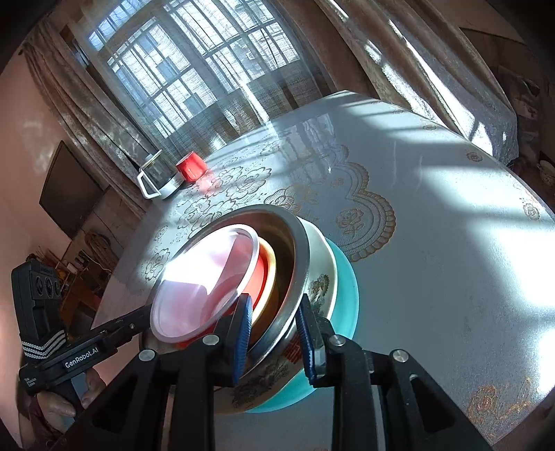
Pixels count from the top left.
> Straight-line distance, the surface at (381, 190) to the surface at (403, 171) (m)?
approx. 0.051 m
> distance from camera to the surface at (403, 171) (m)?
approx. 0.234 m
> I want to know how far the surface at (424, 326) is from the camera. Answer in m.
approx. 0.122 m
> Is the surface at (411, 275) set back farther from the camera than the surface at (440, 196)? (yes/no)
no
> Depth estimate for the surface at (94, 250), please. Answer in m.
approx. 1.583 m
> What distance separates the surface at (264, 186) from the camera (m)?
approx. 0.385 m
> Is the gap between the camera and the surface at (381, 190) smaller than 0.34 m? (yes/no)
yes
> Work out how far the surface at (440, 196) is from the surface at (424, 326). Answer in m.
approx. 0.148 m
